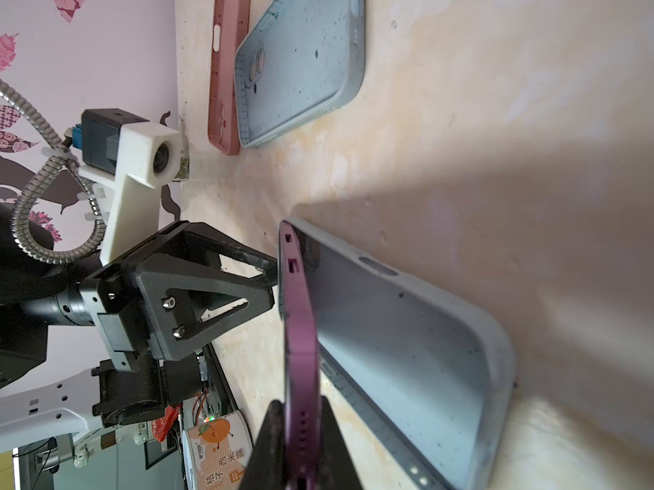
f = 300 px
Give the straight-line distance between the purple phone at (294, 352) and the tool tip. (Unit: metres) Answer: 0.040
